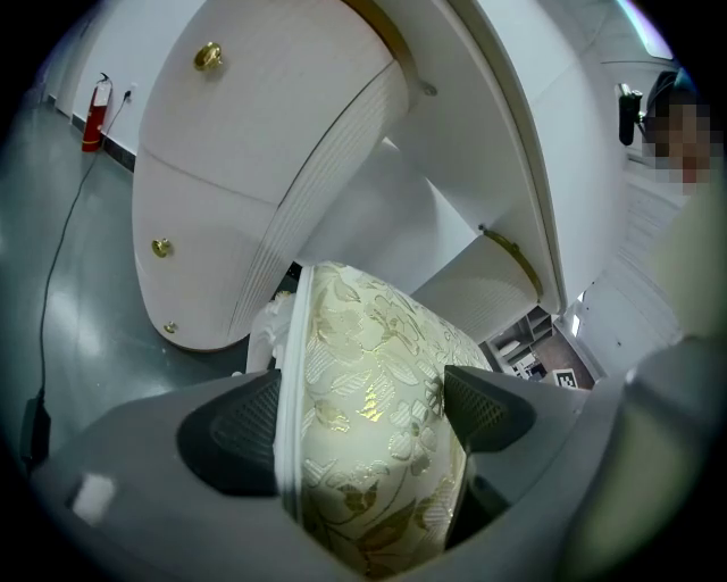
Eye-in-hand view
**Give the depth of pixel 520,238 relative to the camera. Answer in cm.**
30.9

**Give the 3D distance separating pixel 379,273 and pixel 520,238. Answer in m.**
0.588

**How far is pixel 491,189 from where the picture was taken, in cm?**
28.5

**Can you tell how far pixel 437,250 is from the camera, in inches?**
29.6

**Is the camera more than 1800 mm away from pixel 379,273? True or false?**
False

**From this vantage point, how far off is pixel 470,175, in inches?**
12.2

